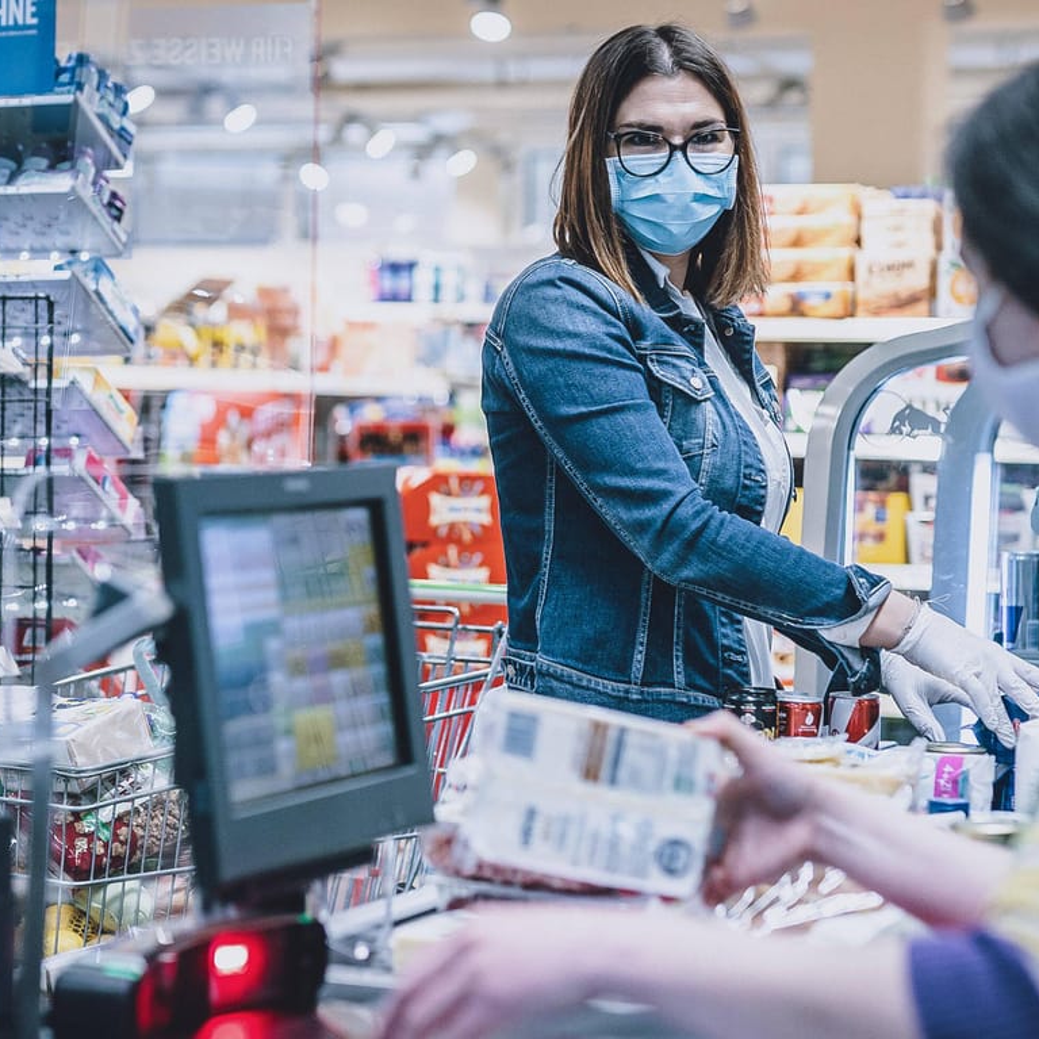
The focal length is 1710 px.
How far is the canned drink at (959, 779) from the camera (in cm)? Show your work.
Endpoints: (918, 779), (994, 779)
Real span ≈ 8.6 cm
Apparent span = 994 − 918 = 76 px
Depth = focal length × real span ÷ apparent span = 1710 × 8.6 ÷ 76 = 193.5 cm
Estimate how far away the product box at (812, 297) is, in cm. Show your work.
Endpoints: (759, 300), (855, 300)
Real span ≈ 30.6 cm
Apparent span = 855 − 759 = 96 px
Depth = focal length × real span ÷ apparent span = 1710 × 30.6 ÷ 96 = 545.1 cm
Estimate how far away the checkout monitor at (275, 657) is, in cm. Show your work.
Endpoints: (264, 470), (310, 882)
Real span ≈ 31.6 cm
Apparent span = √((310 − 264)² + (882 − 470)²) = 415 px
Depth = focal length × real span ÷ apparent span = 1710 × 31.6 ÷ 415 = 130.2 cm
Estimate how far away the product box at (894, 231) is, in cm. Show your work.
Endpoints: (859, 230), (939, 229)
Real span ≈ 25.7 cm
Apparent span = √((939 − 859)² + (230 − 229)²) = 80 px
Depth = focal length × real span ÷ apparent span = 1710 × 25.7 ÷ 80 = 549.3 cm
